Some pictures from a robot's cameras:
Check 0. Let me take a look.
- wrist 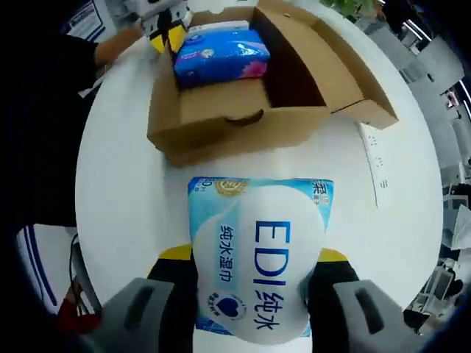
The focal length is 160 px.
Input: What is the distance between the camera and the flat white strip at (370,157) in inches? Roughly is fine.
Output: 8
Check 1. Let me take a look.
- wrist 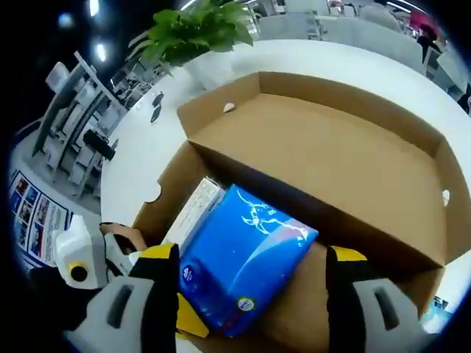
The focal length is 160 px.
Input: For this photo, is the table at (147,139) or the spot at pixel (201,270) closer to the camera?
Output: spot at pixel (201,270)
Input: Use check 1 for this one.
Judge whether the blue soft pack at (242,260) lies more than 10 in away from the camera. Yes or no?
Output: no
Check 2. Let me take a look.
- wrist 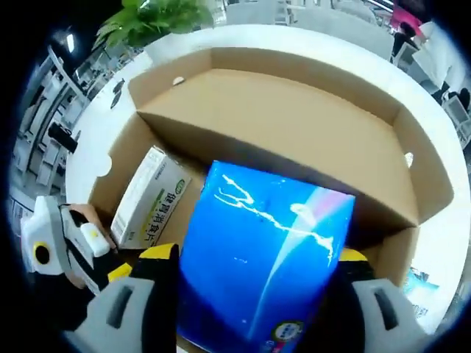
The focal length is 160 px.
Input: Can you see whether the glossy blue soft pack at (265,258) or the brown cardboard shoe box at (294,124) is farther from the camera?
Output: brown cardboard shoe box
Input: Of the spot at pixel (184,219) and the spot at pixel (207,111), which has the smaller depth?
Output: spot at pixel (207,111)
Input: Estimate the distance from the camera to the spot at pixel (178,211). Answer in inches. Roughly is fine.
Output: 7
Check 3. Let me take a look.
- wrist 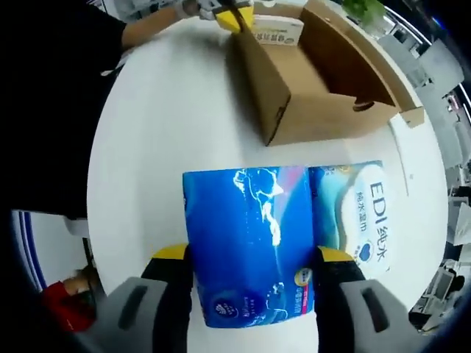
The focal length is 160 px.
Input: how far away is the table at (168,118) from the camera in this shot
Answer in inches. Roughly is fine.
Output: 7
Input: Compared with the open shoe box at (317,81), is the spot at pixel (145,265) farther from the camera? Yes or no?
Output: no
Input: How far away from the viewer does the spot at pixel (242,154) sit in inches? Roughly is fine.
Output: 7
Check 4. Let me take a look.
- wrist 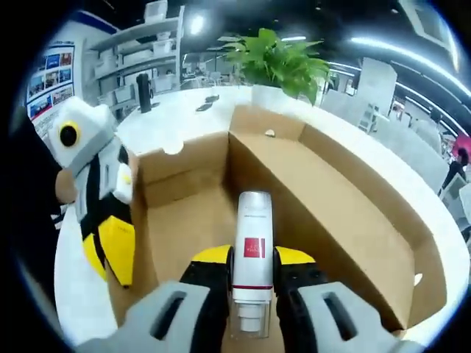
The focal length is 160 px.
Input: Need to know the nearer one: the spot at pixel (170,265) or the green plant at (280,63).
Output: spot at pixel (170,265)
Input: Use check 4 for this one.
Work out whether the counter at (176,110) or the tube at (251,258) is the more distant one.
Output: counter
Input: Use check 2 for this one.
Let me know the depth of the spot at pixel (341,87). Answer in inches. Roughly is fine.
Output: 6
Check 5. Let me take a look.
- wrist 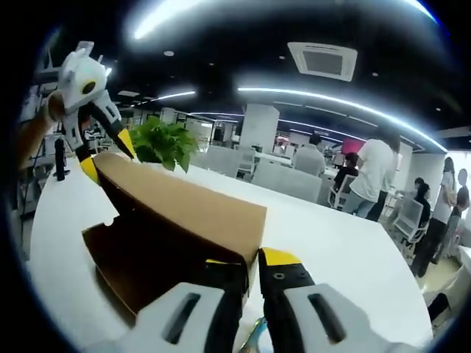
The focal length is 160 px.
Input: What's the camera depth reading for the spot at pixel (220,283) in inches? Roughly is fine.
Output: 3
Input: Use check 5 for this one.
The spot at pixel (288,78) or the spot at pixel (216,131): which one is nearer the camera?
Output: spot at pixel (288,78)
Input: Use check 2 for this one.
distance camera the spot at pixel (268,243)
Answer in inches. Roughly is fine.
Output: 3
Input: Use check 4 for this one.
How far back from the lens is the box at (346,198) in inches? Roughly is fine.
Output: 6
